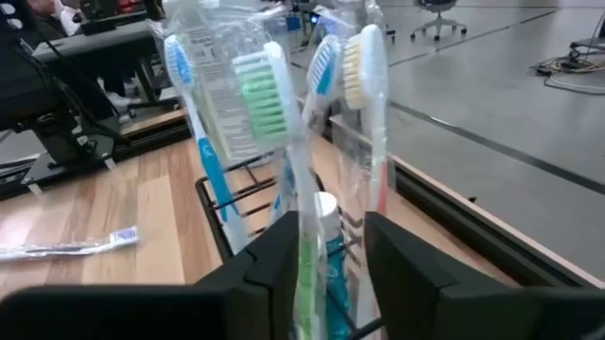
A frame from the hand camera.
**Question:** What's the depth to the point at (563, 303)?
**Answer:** I'd estimate 1.3 in.

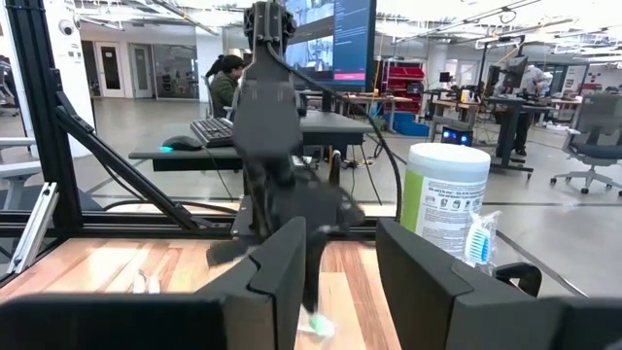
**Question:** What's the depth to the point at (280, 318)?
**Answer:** I'd estimate 2.5 in.

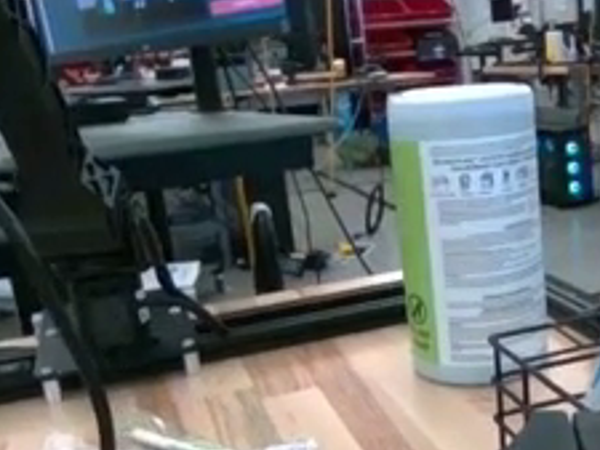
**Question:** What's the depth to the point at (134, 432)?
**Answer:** I'd estimate 24.6 in.

